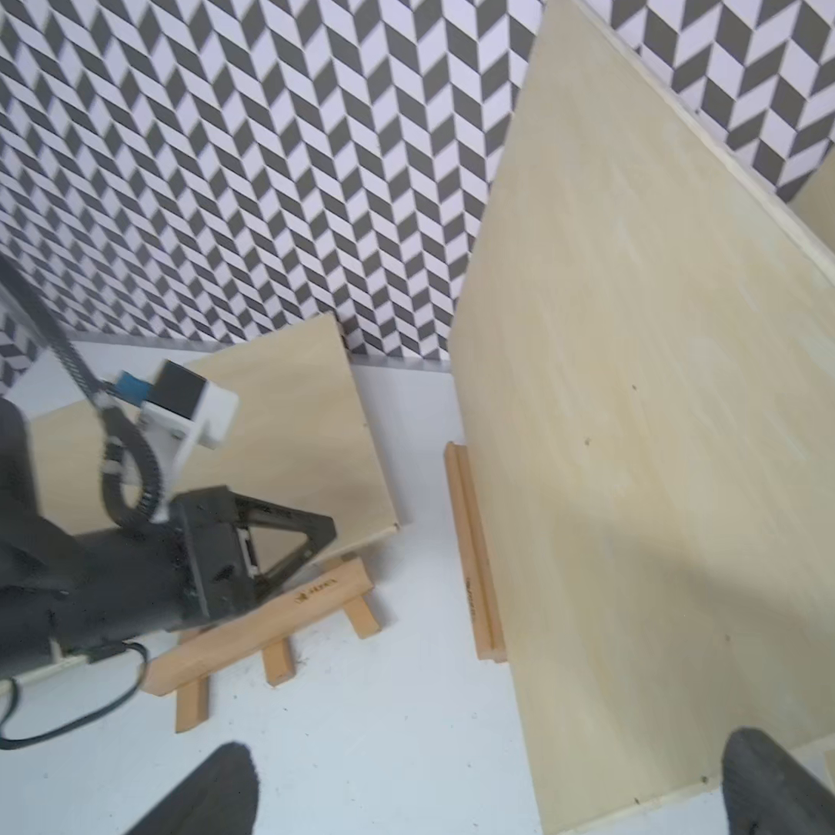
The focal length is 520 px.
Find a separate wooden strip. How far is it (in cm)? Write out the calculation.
Pixel: (317, 599)
Opposite edges: (141, 686), (366, 574)
Size in pixels = sqrt((366 - 141)**2 + (686 - 574)**2) = 251 px
True size ~ 20.2 cm
Depth = focal length * true size / size in pixels = 520 * 20.2 / 251 = 41.8 cm
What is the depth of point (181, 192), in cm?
55.2
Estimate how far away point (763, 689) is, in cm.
15.6
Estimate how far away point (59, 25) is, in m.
0.450
